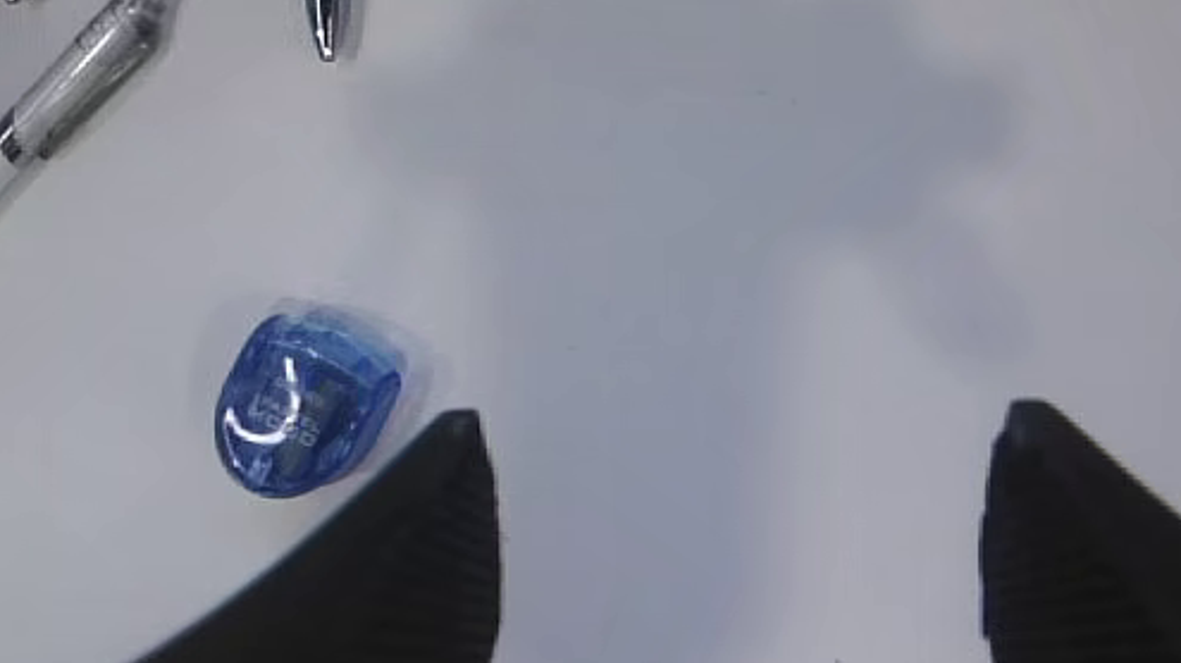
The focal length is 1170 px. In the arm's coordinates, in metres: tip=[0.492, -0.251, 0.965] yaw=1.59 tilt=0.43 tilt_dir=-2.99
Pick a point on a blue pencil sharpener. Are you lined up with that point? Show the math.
Blue pencil sharpener: pixel (313, 387)
Going straight down, the gripper lands at: (762, 292)
Offset right in the image ≈ -0.107 m
Offset up in the image ≈ -0.021 m
Image right, in the arm's axes = (cos(yaw), sin(yaw)) = (cos(1.59), sin(1.59)) = (-0.019, 1.000)
Image up, in the arm's axes = (-sin(yaw), cos(yaw)) = (-1.000, -0.019)
Move = offset right × image right + offset up × image up = -0.107 × (-0.019, 1.000) + (-0.021) × (-1.000, -0.019) = (0.023, -0.107) m
New position = tip + move = (0.492, -0.251) + (0.023, -0.107) = (0.515, -0.358) m
Length of the move = √(0.023² + (-0.107)²) = 0.109 m
Lined up (within 0.02 m)? 0.109 ≥ 0.02, so no
